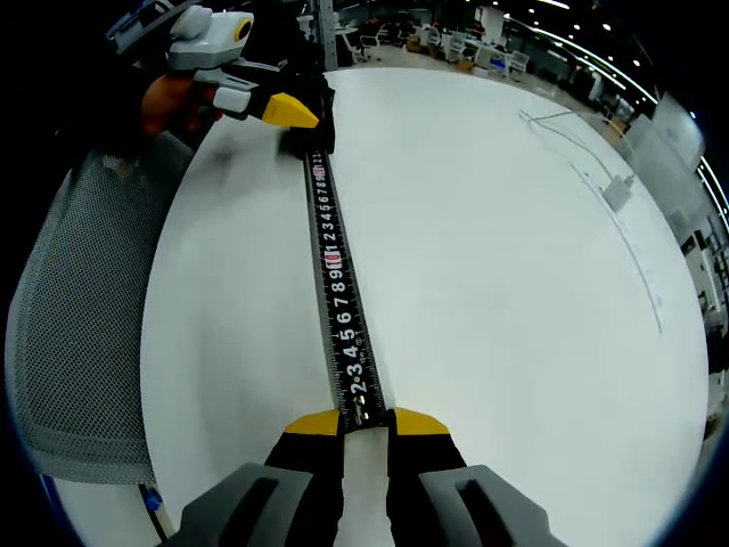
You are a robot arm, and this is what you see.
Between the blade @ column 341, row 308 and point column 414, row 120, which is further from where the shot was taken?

Point column 414, row 120.

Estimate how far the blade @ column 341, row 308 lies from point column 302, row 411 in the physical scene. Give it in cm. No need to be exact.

6 centimeters.

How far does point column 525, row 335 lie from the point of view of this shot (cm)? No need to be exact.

13 centimeters.

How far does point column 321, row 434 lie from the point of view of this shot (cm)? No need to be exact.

8 centimeters.

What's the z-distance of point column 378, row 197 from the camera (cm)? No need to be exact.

18 centimeters.

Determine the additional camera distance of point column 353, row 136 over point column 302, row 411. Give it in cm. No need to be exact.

10 centimeters.

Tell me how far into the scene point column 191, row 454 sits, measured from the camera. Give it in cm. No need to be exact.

10 centimeters.

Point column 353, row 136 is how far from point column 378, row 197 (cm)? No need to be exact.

10 centimeters.

